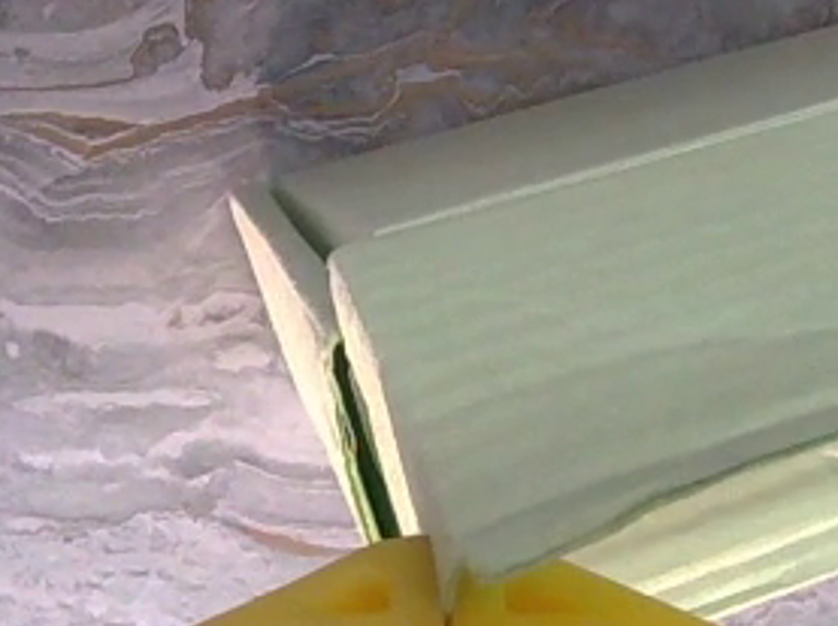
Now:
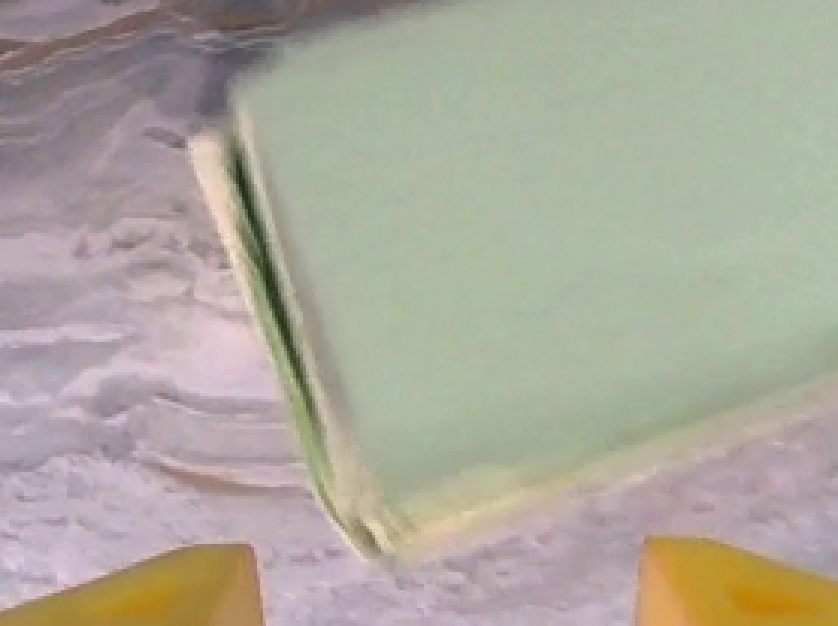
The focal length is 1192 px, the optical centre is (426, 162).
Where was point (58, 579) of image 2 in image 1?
[139, 625]
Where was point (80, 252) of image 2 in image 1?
[174, 322]
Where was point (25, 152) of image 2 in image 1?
[128, 227]
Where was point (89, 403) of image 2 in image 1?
[174, 464]
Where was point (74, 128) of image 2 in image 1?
[174, 206]
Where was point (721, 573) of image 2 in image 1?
on the gripper
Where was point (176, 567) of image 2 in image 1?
on the gripper
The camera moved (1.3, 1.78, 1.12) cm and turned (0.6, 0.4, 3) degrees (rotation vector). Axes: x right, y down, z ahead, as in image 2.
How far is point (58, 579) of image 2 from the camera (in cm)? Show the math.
Same point in image 1: (139, 625)
Lens distortion: small
Without the rotation = (139, 625) rotated by (-0.6, -0.4, -3) degrees = (154, 655)
Shift in x = 154 - 58 = 96 px
Pixels from centre = 154 - 426 = -272 px
Depth = (focal length × move right - pixels from centre × move ahead) / shift = (1192 × 1.3 - (-272) × 1.12) / 96 = (1549.6 - (-304.64)) / 96 = 1854.24 / 96 = 19.3 cm
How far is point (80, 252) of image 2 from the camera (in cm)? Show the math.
Same point in image 1: (174, 322)
Lens distortion: small
Without the rotation = (174, 322) rotated by (-0.6, -0.4, -3) degrees = (174, 348)
Shift in y = 348 - 252 = 96 px
Pixels from centre = 348 - 162 = 186 px
Depth = (focal length × move down - pixels from centre × move ahead) / shift = (1192 × 1.78 - 186 × 1.12) / 96 = (2121.76 - 208.32) / 96 = 1913.44 / 96 = 19.9 cm
